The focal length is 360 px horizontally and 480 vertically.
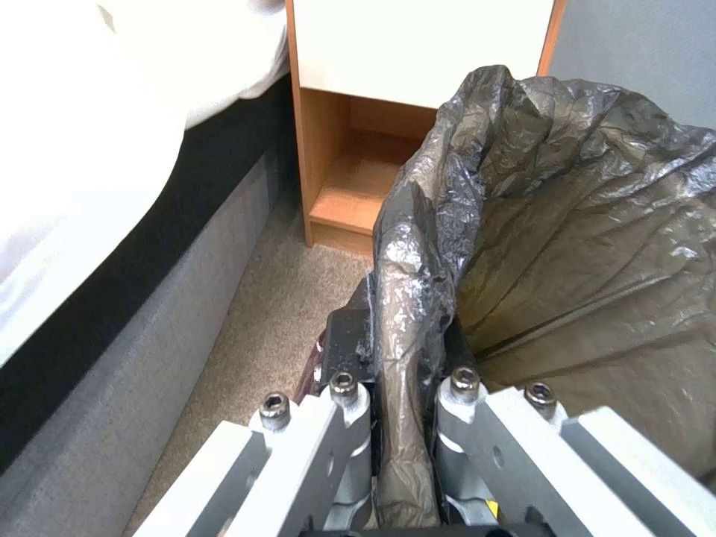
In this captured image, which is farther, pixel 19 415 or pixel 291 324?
pixel 291 324

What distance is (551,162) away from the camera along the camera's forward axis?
189mm

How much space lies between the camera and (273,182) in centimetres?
86.1

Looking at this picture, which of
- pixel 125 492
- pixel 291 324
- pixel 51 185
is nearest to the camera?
pixel 51 185

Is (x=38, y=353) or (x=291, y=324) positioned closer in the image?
(x=38, y=353)

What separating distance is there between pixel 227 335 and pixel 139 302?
0.229 m

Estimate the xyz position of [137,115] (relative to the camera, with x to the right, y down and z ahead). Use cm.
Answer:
(-19.6, -10.4, 32.1)

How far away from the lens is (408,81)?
0.580 m

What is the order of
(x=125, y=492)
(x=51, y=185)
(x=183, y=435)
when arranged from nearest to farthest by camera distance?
1. (x=51, y=185)
2. (x=125, y=492)
3. (x=183, y=435)

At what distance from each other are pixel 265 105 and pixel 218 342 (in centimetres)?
33.5

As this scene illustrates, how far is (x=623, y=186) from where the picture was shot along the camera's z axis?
0.613ft

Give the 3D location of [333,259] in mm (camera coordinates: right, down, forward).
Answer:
(-51, -19, 802)

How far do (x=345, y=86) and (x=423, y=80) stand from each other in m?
0.131

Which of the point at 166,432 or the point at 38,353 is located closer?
the point at 38,353

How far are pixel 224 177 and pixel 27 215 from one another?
13.05 inches

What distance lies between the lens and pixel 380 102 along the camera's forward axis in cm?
93.6

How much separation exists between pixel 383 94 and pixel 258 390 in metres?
0.430

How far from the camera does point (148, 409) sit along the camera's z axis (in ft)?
1.659

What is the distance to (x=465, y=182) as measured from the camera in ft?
0.479

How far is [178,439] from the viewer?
1.880 ft

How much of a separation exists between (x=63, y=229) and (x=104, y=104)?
8.5 cm

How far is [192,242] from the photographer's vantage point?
21.52 inches

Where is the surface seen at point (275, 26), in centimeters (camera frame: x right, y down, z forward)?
(-13.5, -30.4, 59.6)
